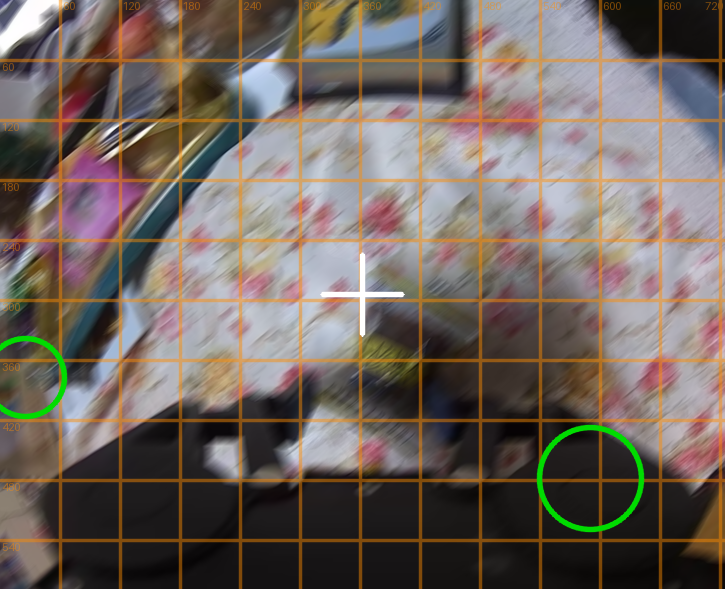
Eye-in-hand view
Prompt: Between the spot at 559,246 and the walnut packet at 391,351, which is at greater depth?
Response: The spot at 559,246

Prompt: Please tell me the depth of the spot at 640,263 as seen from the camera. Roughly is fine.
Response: 146 mm

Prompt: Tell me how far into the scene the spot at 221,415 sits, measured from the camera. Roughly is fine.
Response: 86 mm

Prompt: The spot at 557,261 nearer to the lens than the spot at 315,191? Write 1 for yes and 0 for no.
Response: 1

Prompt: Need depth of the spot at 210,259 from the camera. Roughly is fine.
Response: 204 mm

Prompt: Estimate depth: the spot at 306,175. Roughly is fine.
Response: 193 mm

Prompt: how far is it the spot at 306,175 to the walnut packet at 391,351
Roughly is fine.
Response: 120 mm

